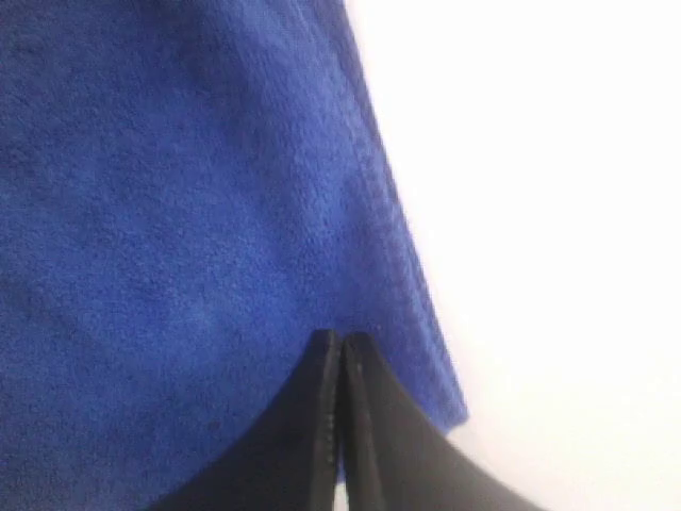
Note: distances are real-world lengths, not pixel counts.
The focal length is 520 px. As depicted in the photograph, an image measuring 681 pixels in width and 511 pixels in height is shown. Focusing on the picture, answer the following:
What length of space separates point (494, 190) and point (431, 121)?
2.5cm

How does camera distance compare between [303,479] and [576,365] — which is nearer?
[303,479]

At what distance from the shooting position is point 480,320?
0.14 meters

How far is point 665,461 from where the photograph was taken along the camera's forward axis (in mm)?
136

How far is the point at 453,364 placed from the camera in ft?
0.46

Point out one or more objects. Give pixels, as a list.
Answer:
- hem (394,213)

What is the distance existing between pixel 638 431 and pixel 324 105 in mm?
116

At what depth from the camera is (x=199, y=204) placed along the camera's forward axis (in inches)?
5.24

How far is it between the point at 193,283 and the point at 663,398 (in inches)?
4.91

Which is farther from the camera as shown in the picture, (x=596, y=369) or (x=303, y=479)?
(x=596, y=369)

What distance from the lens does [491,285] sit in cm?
14.1

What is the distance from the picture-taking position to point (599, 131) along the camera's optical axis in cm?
14.3

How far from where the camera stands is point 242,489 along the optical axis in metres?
0.06

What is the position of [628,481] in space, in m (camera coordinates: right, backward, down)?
(0.075, -0.137, 0.064)

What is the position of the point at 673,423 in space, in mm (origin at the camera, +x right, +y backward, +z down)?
(87, -137, 49)

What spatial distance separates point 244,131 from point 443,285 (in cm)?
6.6

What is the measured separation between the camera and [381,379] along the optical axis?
93 millimetres
